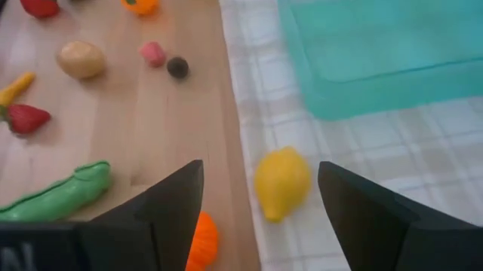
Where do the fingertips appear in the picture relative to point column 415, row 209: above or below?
above
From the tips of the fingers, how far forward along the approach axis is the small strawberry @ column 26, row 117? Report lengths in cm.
15.0
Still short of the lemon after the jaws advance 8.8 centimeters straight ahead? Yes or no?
no
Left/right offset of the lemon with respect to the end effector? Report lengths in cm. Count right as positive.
2.0
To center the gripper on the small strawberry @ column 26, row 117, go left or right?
left
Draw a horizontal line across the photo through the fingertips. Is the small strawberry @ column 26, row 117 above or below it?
above
